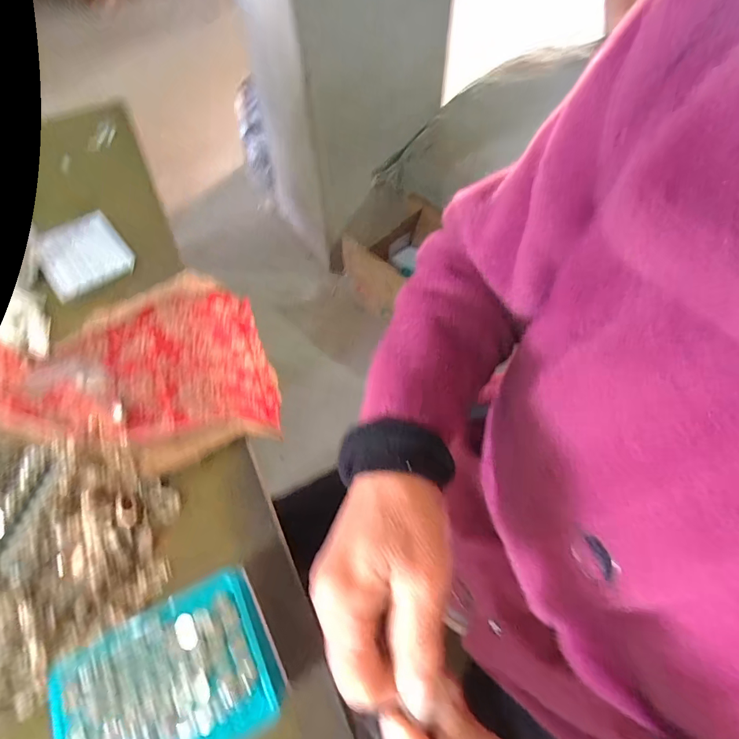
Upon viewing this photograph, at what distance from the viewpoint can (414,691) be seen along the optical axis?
0.625 feet

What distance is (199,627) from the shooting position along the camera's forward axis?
0.282m

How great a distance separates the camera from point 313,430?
4.766 feet

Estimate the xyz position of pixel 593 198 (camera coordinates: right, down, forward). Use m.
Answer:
(0.114, -0.087, 0.203)

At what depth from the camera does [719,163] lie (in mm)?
133

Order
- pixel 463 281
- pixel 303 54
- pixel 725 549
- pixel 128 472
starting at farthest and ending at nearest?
pixel 303 54
pixel 128 472
pixel 463 281
pixel 725 549

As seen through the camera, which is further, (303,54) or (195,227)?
(195,227)

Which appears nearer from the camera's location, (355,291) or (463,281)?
(463,281)

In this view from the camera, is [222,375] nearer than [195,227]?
Yes

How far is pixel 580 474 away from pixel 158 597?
1.098ft

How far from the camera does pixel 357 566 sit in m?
0.192

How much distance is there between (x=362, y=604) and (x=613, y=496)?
14.0cm

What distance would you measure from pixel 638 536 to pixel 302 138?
1.333m

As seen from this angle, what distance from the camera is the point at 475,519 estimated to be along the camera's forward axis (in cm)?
38.8

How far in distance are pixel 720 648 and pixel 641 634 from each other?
0.130ft

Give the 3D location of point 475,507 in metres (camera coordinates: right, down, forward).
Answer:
(0.103, 0.134, 0.388)

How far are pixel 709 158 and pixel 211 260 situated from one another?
67.08 inches

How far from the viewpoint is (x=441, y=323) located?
0.923ft

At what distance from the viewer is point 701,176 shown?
13.5 centimetres

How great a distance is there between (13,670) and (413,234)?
1.222 meters

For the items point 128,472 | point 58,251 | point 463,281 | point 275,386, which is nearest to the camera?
point 463,281

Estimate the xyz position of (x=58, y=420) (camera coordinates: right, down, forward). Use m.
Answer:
(-0.288, 0.047, 0.370)

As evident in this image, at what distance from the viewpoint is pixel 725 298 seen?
0.427 feet
